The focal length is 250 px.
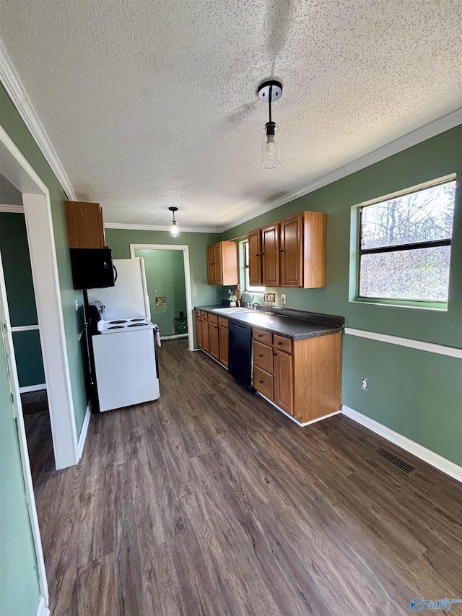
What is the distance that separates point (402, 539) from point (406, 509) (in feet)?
0.77

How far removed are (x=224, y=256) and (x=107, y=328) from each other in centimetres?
244

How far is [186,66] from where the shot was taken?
120 cm

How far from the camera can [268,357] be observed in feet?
9.24

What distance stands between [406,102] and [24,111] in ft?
7.39

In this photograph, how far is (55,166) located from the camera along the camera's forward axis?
2109mm

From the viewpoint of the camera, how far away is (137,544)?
4.65ft

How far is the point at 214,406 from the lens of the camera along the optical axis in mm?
2947

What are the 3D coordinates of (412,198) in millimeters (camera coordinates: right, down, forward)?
(1494, -903, 2039)

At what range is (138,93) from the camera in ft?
4.46

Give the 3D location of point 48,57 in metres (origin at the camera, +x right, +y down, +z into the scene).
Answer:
(-0.82, -1.13, 1.11)

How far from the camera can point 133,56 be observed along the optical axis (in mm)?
1129

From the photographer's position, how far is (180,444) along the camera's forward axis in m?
2.29

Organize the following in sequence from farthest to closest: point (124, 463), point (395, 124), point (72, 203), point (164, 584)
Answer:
point (72, 203) → point (124, 463) → point (395, 124) → point (164, 584)

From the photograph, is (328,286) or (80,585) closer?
(80,585)

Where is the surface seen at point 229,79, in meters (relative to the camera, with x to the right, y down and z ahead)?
(-0.01, -1.18, 1.28)

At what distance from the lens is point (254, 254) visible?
140 inches

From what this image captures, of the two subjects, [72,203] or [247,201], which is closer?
[72,203]

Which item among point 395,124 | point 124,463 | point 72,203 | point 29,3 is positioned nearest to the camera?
point 29,3

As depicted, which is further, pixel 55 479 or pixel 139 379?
pixel 139 379

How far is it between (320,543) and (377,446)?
1.09 metres

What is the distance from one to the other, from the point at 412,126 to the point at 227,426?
2.96m

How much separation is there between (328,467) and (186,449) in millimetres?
1199
